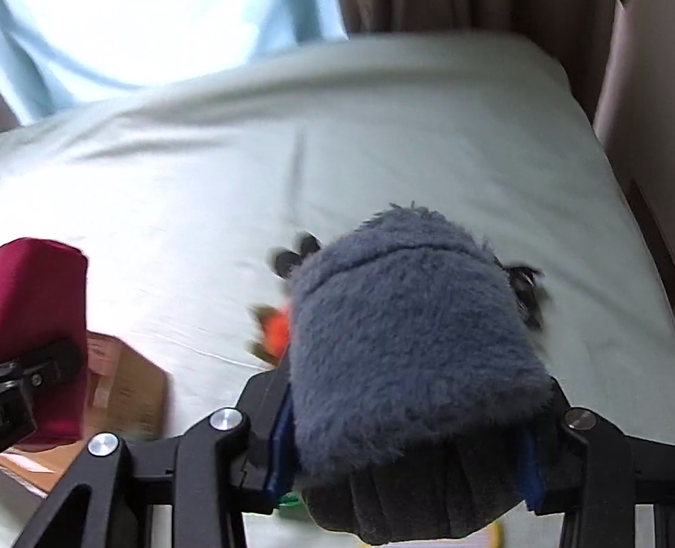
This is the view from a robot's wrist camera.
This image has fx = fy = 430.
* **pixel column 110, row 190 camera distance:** 61.3 centimeters
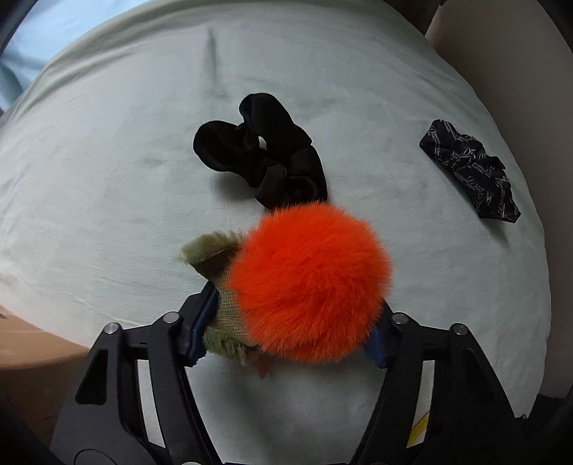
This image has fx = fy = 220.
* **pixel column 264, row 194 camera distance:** 9.9 centimeters
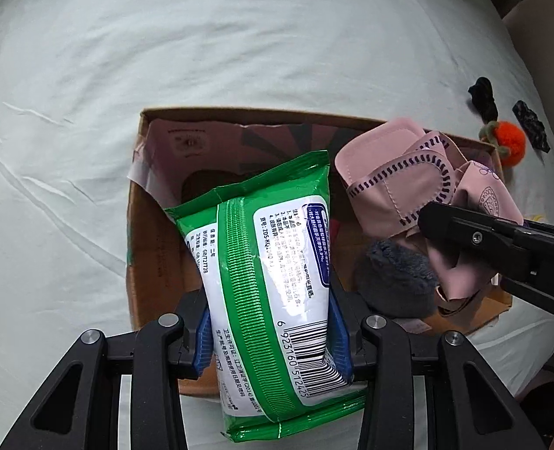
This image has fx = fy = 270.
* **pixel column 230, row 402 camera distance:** 8.2 centimeters
